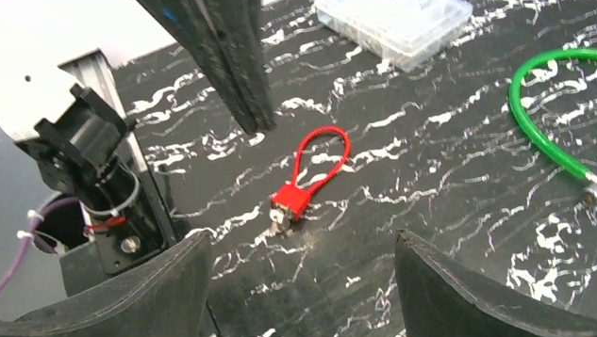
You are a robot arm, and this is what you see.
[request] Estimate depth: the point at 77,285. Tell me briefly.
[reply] Somewhere near 42.6 centimeters.
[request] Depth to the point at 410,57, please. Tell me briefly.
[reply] 55.5 centimeters, roughly.
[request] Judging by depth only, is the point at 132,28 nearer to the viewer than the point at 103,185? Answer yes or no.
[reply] No
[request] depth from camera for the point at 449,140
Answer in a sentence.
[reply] It's 48.7 centimeters away.
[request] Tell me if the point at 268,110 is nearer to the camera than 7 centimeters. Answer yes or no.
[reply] No
